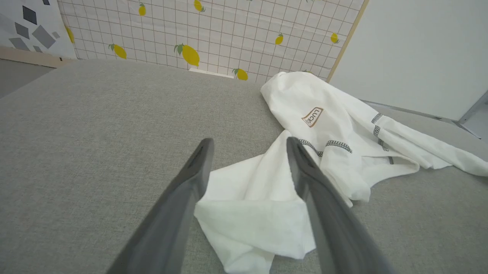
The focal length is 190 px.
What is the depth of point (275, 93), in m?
0.31
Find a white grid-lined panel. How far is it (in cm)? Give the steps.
Position in the image: (213, 30)
Opposite edges: (75, 41), (345, 41)
Apparent span = 345 − 75 = 270 px
Physical span ≈ 123.0 cm
Distance from the camera = focal length × physical span ÷ apparent span = 190 × 123.0 ÷ 270 = 86.6 cm
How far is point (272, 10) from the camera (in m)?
0.74
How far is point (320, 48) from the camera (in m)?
0.83
